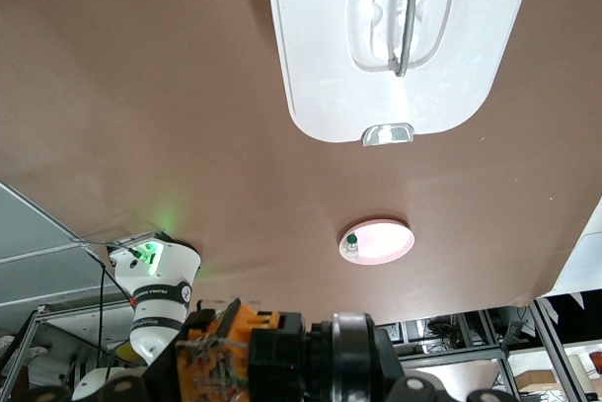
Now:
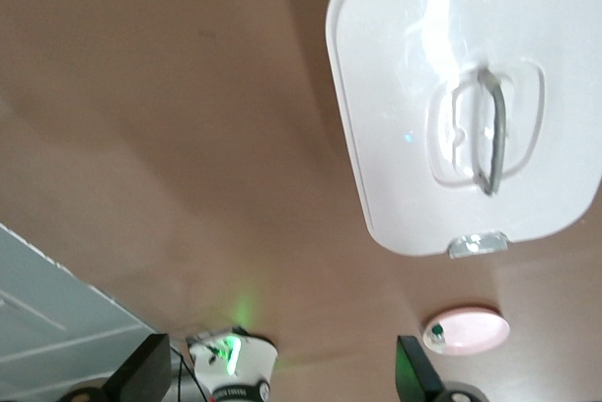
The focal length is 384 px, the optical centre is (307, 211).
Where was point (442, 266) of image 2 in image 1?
[359, 173]
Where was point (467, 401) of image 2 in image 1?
on the gripper
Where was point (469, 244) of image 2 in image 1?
[380, 134]
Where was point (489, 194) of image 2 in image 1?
[398, 75]
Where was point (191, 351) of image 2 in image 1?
[112, 256]
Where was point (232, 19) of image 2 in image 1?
out of view
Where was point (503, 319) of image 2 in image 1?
[410, 231]
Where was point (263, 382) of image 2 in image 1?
[185, 284]
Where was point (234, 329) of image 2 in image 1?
[157, 234]
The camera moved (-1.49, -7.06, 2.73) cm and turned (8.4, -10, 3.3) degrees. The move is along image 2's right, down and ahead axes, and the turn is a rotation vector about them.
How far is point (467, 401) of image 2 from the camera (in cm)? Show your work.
In image 1: it moves with the camera, so can't triangulate
Depth ≈ 10.3 cm
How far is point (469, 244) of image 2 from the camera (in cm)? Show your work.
In image 1: (380, 134)
Lens distortion: small
With the camera's turn undone = (380, 134) rotated by (-8.4, 10, -3.3) degrees = (447, 183)
Parallax in y = 183 - 244 = -61 px
Pixels from centre = 183 - 211 = -28 px
Depth = (focal length × move down - pixels from centre × move ahead) / parallax = (384 × (-7.06) - (-28) × 2.73) / (-61) = (-2711.04 - (-76.44)) / (-61) = -2634.6 / (-61) = 43.2 cm
